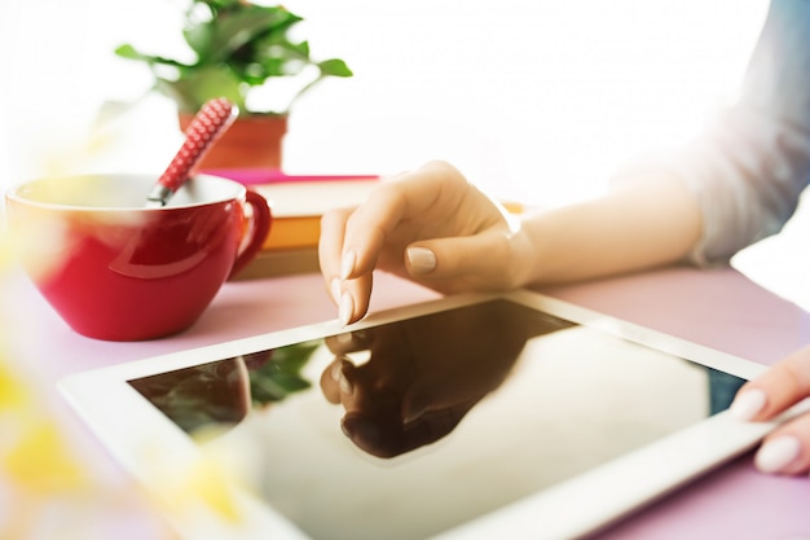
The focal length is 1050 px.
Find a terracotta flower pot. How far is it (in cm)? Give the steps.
Position in the image: (246, 143)
Edge pixels: (184, 131), (282, 139)
Apparent span = √((282 − 184)² + (139 − 131)²) = 98 px
Actual span ≈ 8.5 cm
Distance from the camera = focal length × actual span / apparent span = 1050 × 8.5 / 98 = 91.1 cm
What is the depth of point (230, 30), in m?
0.904
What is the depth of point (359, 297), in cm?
60.6
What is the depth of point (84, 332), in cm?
60.0
